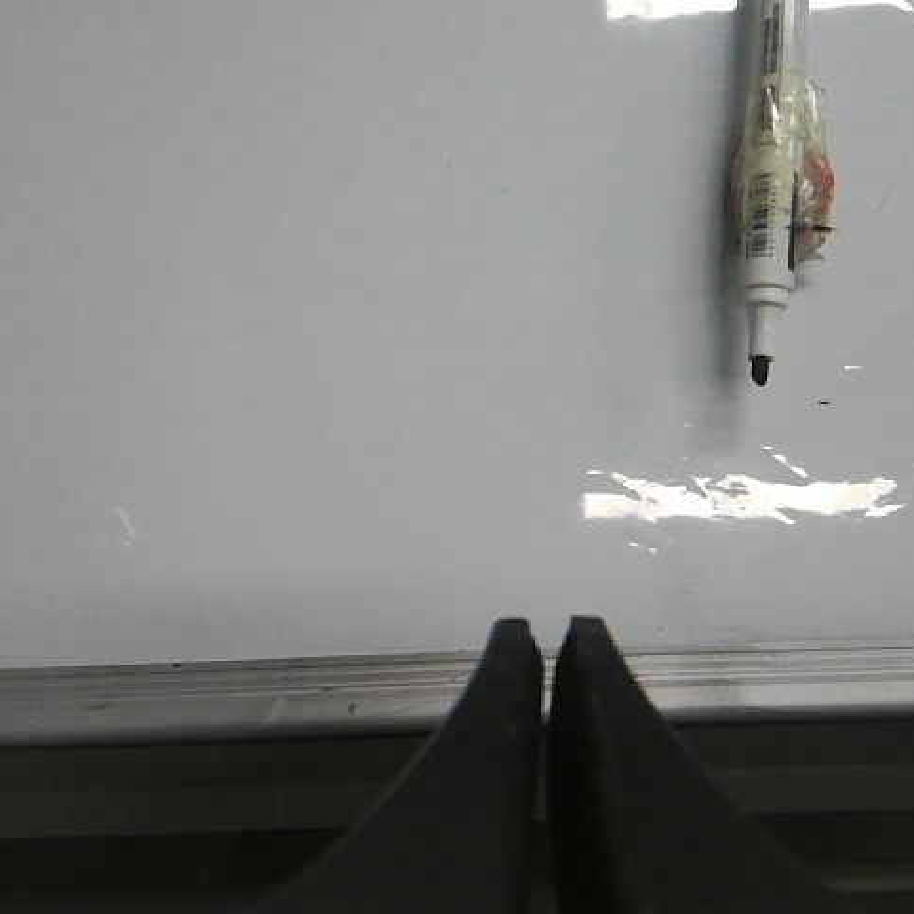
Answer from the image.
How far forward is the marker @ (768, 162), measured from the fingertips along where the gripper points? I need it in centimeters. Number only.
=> 16.4
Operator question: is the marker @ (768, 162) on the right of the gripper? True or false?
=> true
